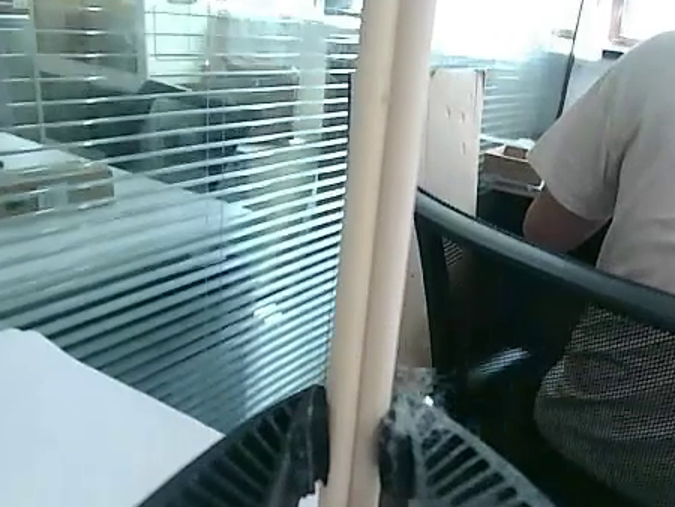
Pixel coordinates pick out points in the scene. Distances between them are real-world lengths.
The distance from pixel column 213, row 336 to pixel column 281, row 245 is 19 centimetres.
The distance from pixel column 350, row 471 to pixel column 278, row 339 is 106 centimetres.
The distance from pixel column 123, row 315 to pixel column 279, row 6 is 49 centimetres.
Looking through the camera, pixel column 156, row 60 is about 87 centimetres away.
